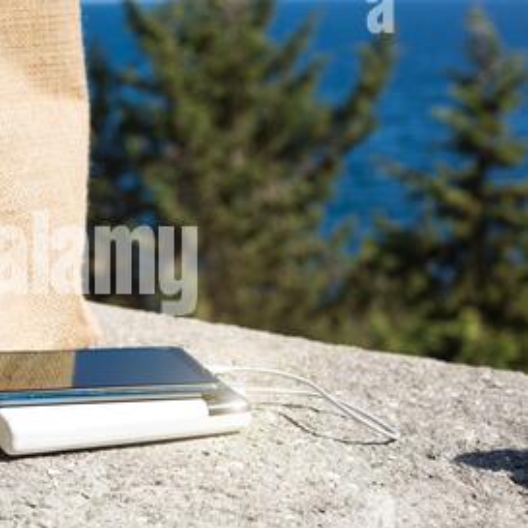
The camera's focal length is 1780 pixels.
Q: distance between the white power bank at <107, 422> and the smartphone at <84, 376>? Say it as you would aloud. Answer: four centimetres
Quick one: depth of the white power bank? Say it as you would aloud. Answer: ninety-six centimetres
